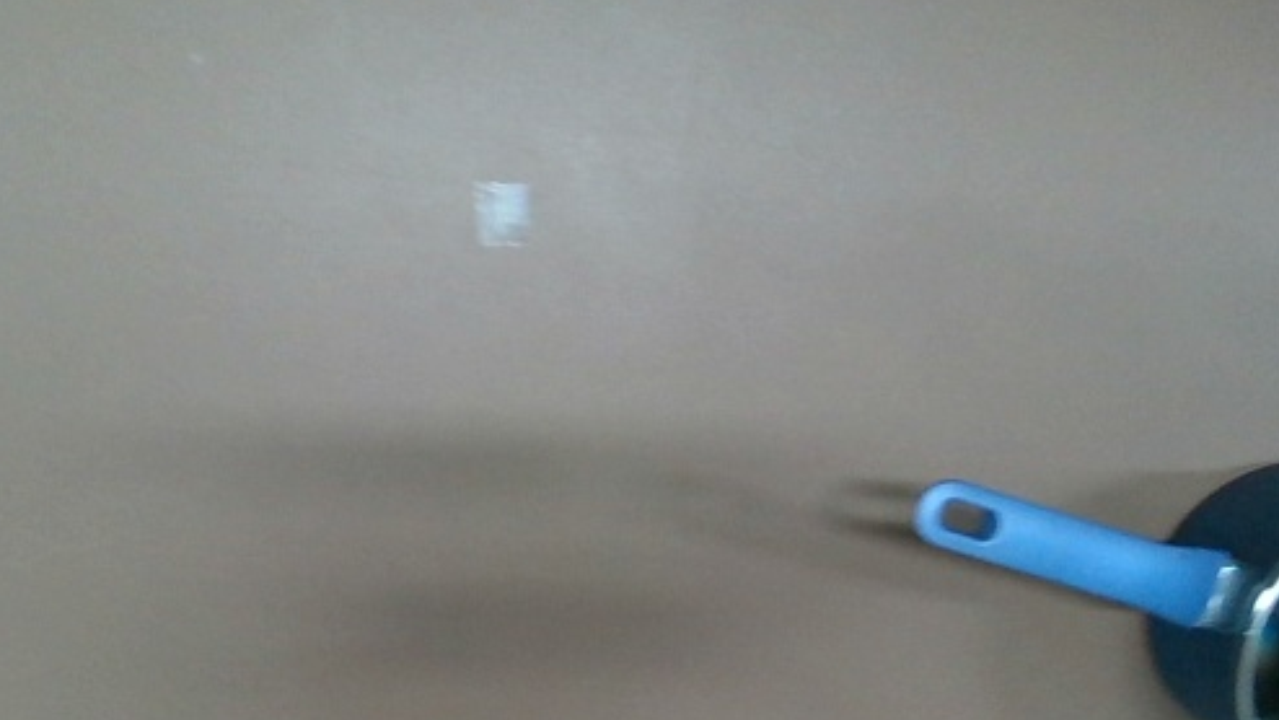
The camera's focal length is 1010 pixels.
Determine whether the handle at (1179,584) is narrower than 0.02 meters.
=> no
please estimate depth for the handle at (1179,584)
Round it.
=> 47 centimeters
